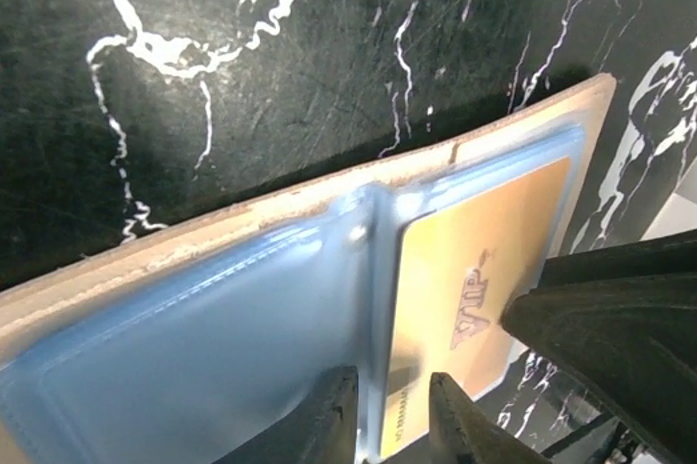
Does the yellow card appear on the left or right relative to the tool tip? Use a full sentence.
To bring the tool in line with the yellow card, nudge it right.
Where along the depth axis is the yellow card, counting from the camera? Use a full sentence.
The yellow card is at a depth of 138mm.
